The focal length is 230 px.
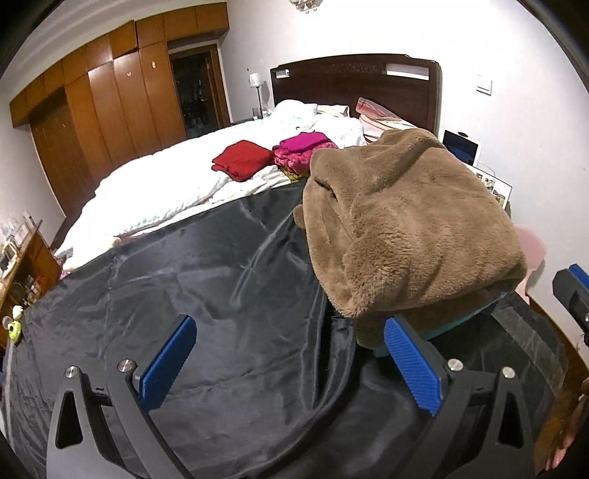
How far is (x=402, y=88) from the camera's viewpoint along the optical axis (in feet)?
3.043

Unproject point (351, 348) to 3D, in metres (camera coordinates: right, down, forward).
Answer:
(0.070, 0.109, 0.233)

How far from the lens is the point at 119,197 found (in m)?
1.028

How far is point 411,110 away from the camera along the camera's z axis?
0.972 metres

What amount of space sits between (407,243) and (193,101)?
4642 mm

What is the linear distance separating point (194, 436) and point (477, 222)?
34.1 cm

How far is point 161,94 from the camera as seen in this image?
2.126m

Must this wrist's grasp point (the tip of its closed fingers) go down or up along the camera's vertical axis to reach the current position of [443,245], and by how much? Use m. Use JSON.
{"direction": "up", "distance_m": 0.039}

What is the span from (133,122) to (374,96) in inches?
114.11

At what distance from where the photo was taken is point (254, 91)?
2362 mm

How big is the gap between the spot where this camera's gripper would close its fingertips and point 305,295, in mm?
173

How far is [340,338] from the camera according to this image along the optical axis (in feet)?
0.817

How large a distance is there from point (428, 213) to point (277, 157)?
98.9 centimetres

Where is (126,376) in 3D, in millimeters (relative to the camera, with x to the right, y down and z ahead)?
(-58, 44, 55)

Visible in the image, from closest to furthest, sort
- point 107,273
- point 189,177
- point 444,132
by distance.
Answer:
1. point 107,273
2. point 444,132
3. point 189,177

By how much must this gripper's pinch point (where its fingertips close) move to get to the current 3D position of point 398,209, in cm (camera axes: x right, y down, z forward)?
(8.1, -6.6, 2.3)

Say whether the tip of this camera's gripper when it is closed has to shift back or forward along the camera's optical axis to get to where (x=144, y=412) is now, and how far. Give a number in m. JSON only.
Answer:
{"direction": "back", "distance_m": 0.087}

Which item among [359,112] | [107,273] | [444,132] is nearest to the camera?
[107,273]

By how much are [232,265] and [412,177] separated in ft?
0.938

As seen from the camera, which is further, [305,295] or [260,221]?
[260,221]

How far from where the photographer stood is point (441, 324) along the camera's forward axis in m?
0.167

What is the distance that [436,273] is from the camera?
0.412 feet

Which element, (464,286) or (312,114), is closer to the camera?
(464,286)

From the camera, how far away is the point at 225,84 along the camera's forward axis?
2966 mm

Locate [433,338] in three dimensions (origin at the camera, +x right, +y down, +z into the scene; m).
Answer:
(0.172, 0.103, 0.216)

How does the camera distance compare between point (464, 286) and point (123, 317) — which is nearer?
point (464, 286)

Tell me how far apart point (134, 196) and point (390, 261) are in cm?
130.7
